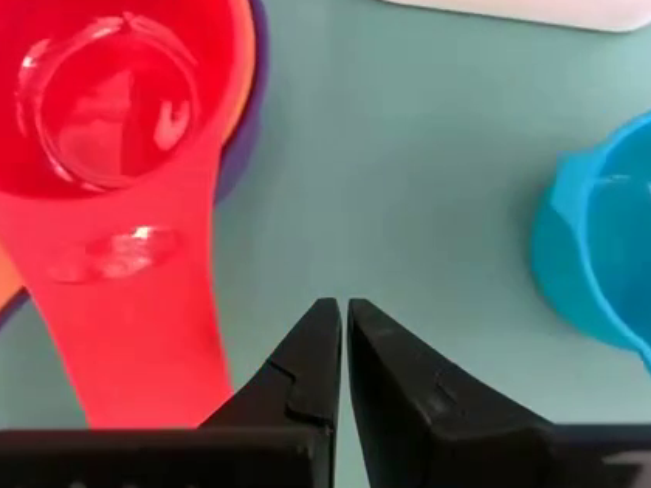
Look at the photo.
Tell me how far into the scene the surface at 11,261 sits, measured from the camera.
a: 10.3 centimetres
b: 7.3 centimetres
a: 10.3 centimetres
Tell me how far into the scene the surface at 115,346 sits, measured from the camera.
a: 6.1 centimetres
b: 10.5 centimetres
b: 10.5 centimetres
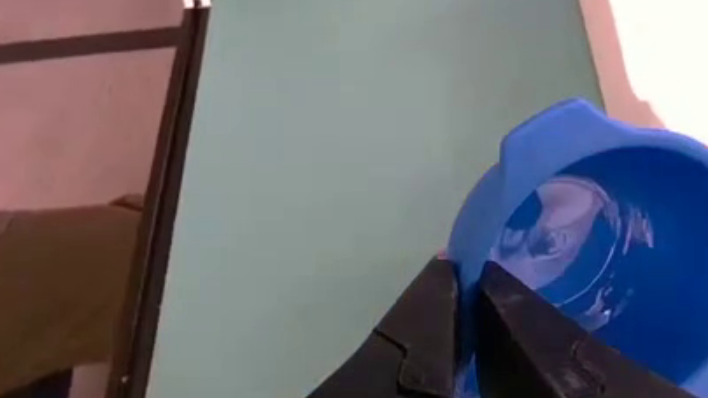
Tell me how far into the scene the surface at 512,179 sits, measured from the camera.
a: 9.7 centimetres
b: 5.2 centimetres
a: 9.7 centimetres
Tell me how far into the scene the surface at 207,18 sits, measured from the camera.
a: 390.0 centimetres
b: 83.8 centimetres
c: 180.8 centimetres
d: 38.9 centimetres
d: 38.9 centimetres
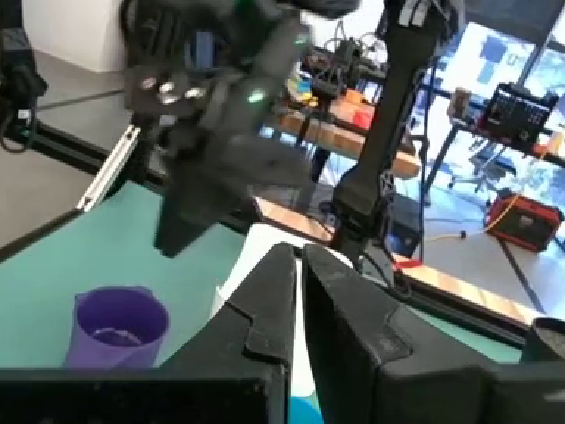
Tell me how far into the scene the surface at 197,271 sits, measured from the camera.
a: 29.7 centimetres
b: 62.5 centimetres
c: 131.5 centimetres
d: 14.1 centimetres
b: 62.5 centimetres
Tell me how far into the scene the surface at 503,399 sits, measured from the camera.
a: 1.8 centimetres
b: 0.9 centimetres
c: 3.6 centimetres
c: 3.6 centimetres
